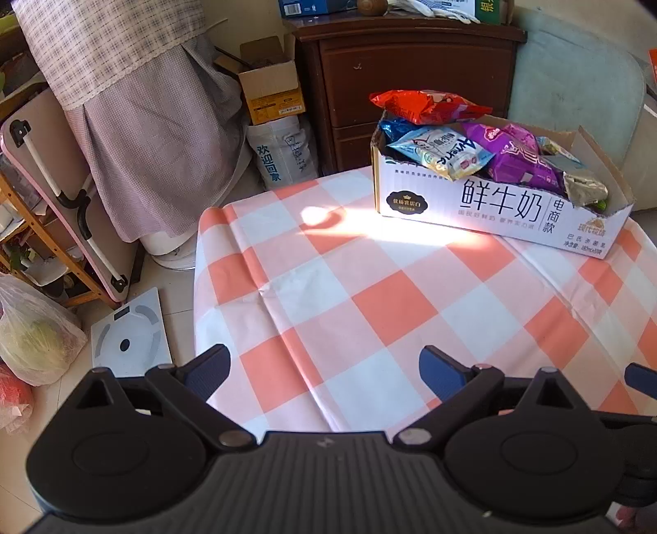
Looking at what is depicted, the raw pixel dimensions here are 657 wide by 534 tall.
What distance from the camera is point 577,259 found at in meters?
0.252

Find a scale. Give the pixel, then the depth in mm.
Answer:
[130, 333], 645 mm

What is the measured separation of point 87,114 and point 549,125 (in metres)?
0.933

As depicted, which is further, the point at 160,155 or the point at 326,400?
the point at 160,155

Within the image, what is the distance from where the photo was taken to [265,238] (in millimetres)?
327

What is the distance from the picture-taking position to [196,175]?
0.585 metres

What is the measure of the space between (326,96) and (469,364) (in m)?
0.516

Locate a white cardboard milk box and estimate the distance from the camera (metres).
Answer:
[492,205], 0.258 metres

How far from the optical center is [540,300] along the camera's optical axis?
23.4 cm

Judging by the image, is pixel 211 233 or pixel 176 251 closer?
pixel 211 233

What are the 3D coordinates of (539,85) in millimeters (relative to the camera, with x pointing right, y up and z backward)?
(452, 401, -431)

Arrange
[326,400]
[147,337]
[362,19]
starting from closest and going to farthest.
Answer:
1. [326,400]
2. [362,19]
3. [147,337]

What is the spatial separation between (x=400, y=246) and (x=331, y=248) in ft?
0.224

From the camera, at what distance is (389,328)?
24.6cm

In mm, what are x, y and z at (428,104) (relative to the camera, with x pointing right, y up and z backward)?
(95, 158, -239)

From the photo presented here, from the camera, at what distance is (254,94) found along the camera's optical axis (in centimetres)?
56.8

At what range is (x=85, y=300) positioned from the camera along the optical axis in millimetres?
655

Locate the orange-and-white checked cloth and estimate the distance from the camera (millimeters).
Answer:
(370, 303), 262 millimeters

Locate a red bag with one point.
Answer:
(426, 106)

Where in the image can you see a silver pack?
[584,187]

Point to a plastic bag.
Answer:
[33,333]

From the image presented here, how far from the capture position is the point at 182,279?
74.1 cm

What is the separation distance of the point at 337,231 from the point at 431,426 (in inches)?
10.57
